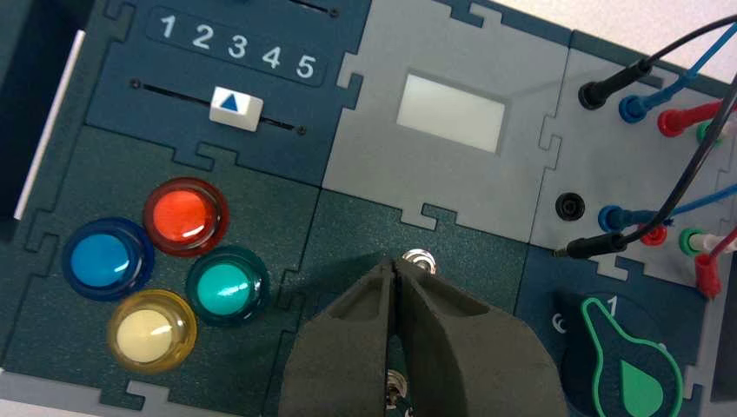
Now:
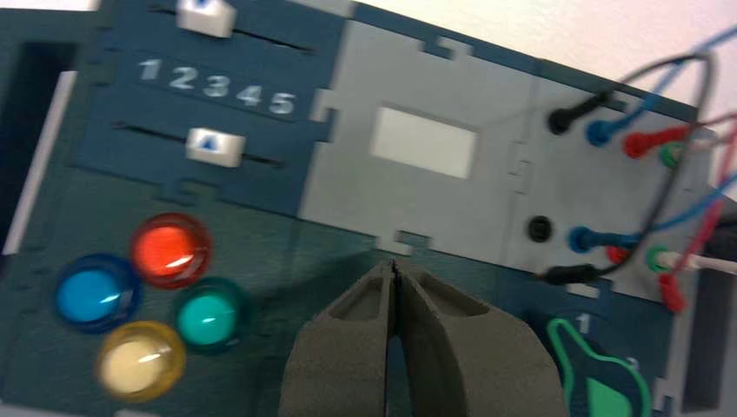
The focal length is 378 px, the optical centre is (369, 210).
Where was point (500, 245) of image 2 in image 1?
[528, 222]
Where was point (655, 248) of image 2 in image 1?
[689, 231]
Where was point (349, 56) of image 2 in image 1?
[376, 20]
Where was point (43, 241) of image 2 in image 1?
[53, 203]
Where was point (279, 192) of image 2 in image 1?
[300, 159]
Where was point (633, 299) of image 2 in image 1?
[664, 283]
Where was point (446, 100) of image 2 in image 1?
[475, 69]
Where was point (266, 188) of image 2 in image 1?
[287, 155]
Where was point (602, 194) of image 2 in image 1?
[635, 172]
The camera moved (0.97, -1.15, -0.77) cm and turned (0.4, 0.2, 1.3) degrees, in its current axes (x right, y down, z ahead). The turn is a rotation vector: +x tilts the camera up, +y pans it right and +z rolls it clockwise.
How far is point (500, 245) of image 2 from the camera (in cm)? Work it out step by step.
Match in image 1: (528, 222)
Lens distortion: small
With the camera's turn undone = (528, 222) rotated by (-0.4, -0.2, -1.3) degrees = (527, 221)
Parallax in x = 527 - 500 = 27 px
Pixels from centre = 527 - 369 = 158 px
Depth = (focal length · move right - pixels from centre · move ahead) / parallax = (378 · 0.97 - 158 · (-0.77)) / 27 = (366.66 - (-121.66)) / 27 = 488.32 / 27 = 18.1 cm
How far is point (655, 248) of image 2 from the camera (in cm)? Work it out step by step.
Match in image 1: (689, 231)
Lens distortion: small
With the camera's turn undone = (689, 231) rotated by (-0.4, -0.2, -1.3) degrees = (687, 226)
Parallax in x = 687 - 655 = 32 px
Pixels from centre = 687 - 369 = 318 px
Depth = (focal length · move right - pixels from centre · move ahead) / parallax = (378 · 0.97 - 318 · (-0.77)) / 32 = (366.66 - (-244.86)) / 32 = 611.52 / 32 = 19.1 cm
